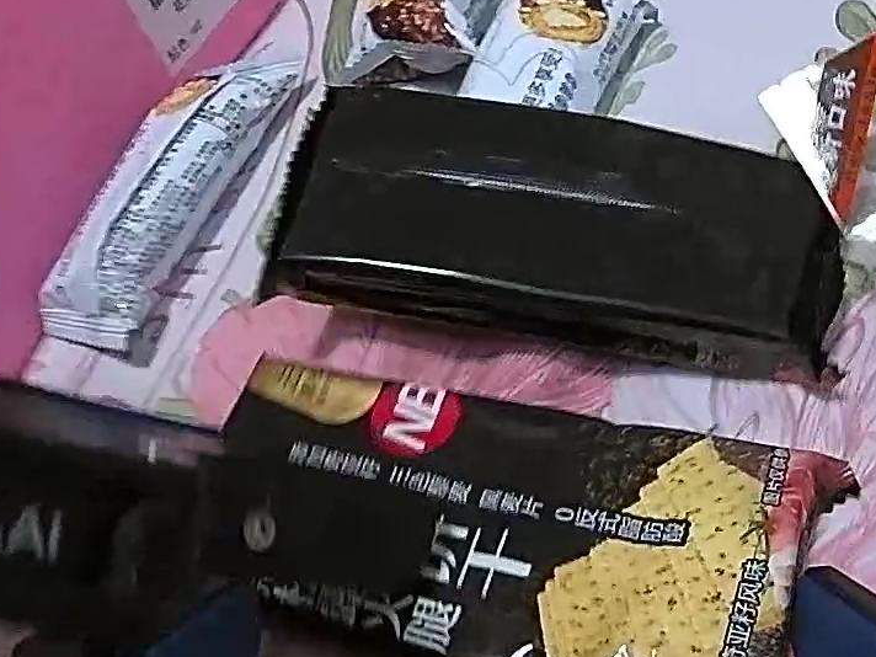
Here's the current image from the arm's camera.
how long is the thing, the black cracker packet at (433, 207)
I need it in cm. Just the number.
11.9
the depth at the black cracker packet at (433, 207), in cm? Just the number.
18.8
